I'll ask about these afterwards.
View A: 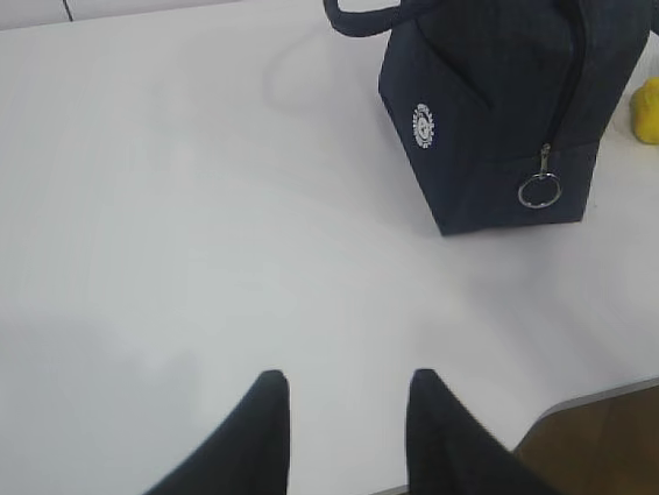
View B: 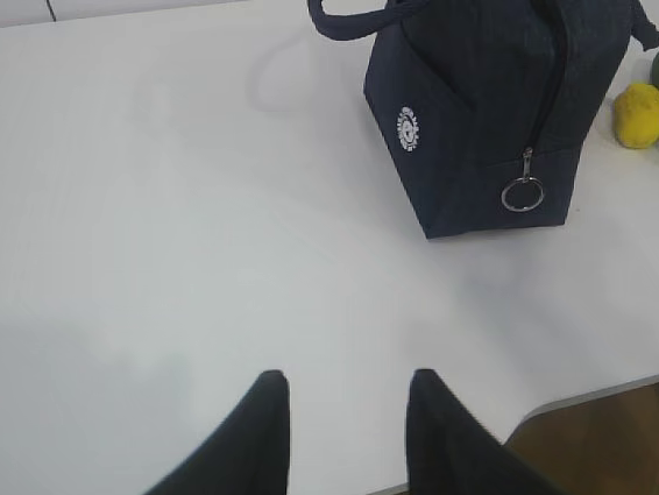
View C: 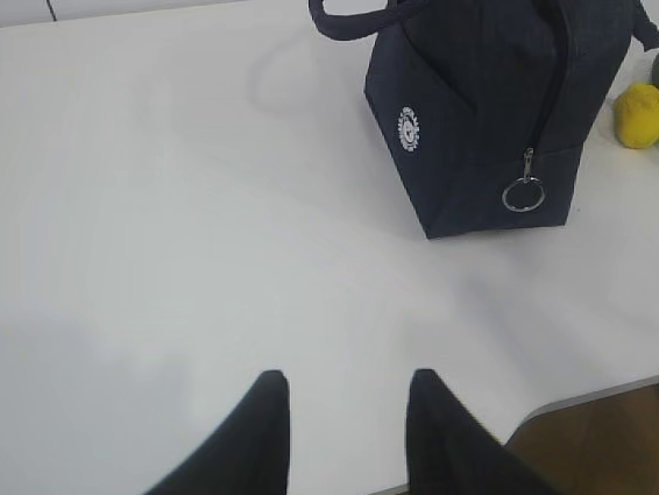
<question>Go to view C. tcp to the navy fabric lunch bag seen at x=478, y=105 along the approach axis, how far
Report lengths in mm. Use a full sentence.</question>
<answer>The fingertips would draw level with the navy fabric lunch bag seen at x=478, y=105 after a forward move of 258 mm.</answer>
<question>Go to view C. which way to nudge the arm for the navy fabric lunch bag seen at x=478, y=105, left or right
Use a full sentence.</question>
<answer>The navy fabric lunch bag seen at x=478, y=105 is positioned to the gripper's right.</answer>
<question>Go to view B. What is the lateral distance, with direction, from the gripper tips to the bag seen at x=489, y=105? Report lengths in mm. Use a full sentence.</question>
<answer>Compared with the fingertips, the bag seen at x=489, y=105 sits off to the side by 86 mm to the right.</answer>
